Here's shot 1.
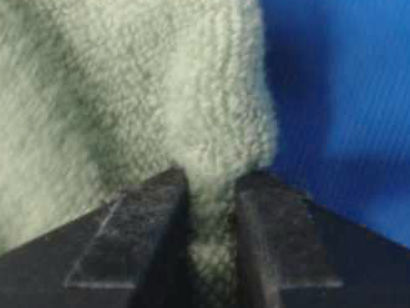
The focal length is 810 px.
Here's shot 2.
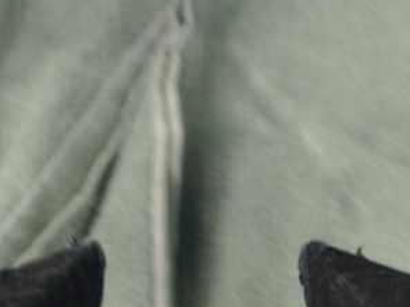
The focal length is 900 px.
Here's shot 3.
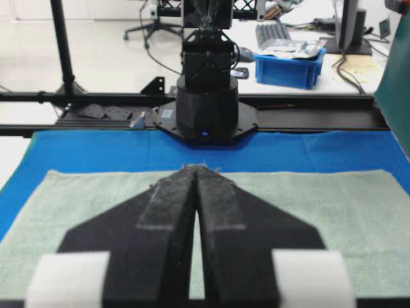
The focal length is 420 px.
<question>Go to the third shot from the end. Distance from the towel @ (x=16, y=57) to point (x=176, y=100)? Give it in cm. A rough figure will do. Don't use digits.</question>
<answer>Three centimetres</answer>
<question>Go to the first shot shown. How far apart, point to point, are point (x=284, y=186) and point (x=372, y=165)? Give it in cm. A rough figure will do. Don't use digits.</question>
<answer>Two centimetres</answer>
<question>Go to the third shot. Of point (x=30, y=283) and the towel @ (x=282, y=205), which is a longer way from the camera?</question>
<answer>The towel @ (x=282, y=205)</answer>
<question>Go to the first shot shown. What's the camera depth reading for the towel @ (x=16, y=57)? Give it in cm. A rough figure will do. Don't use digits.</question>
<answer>Fourteen centimetres</answer>
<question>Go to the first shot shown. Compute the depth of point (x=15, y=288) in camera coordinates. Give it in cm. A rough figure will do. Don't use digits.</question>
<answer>Nine centimetres</answer>
